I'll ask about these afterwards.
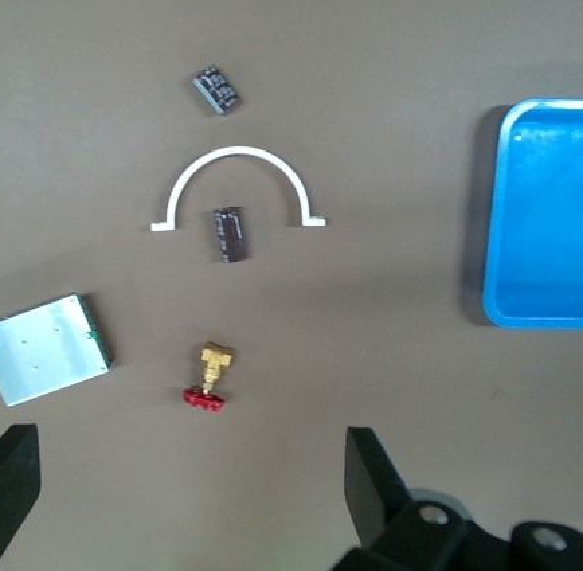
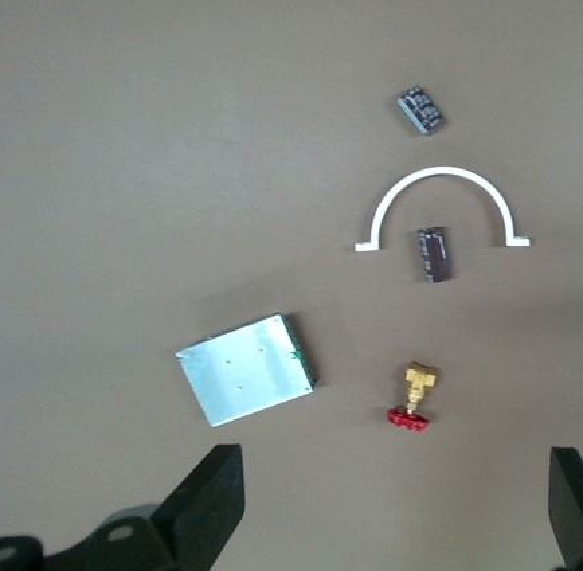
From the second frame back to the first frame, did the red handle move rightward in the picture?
No.
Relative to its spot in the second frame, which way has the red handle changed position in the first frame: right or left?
Left.
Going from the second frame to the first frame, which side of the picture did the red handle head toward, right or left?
Left.
